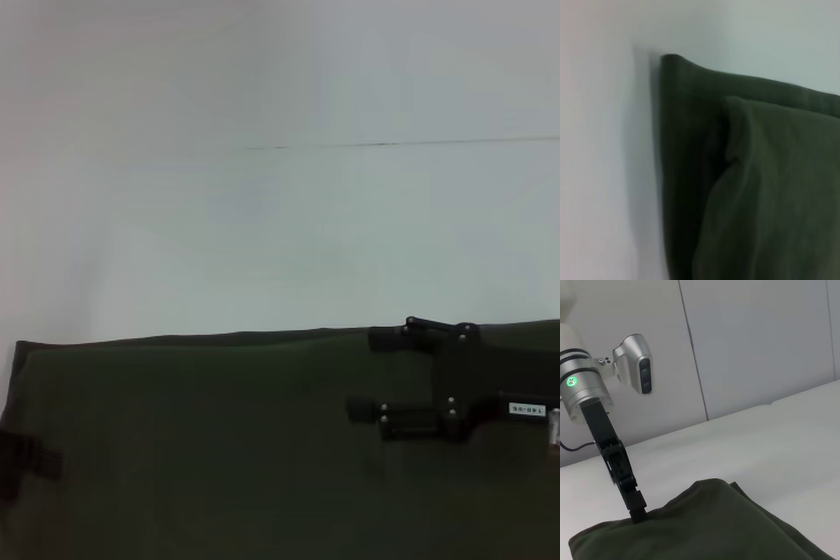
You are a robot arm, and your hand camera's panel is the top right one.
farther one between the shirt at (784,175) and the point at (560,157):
The shirt at (784,175)
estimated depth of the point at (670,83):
190 mm
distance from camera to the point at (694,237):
188 mm
